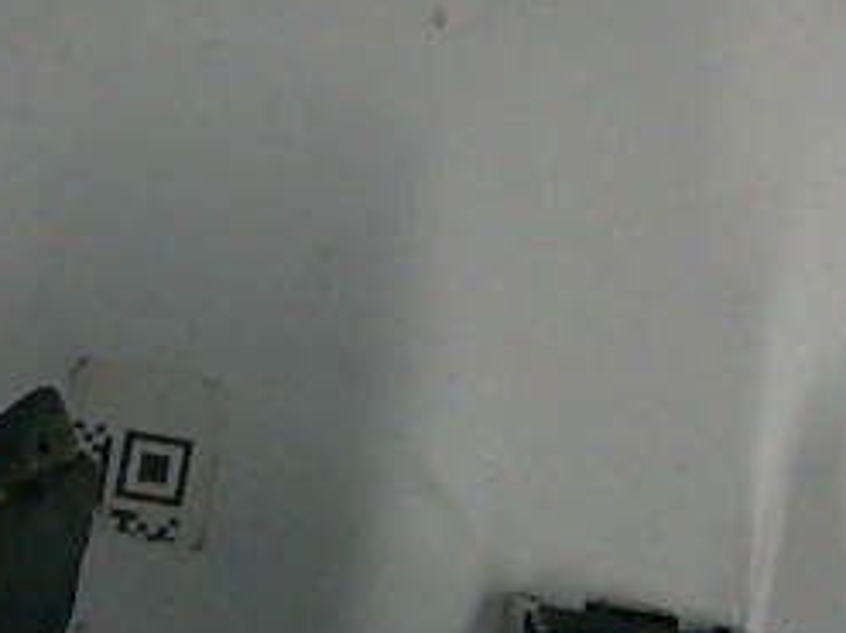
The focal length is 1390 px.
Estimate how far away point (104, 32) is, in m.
0.161
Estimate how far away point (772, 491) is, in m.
0.161
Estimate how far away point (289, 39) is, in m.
0.162
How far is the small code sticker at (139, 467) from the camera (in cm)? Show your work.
True size: about 1.9 cm
Edge pixels: (133, 541), (149, 367)
Size in the image = sqrt((149 - 133)^2 + (541 - 367)^2) = 175 px
Depth = focal length * true size / size in the image = 1390 * 1.9 / 175 = 15.1 cm
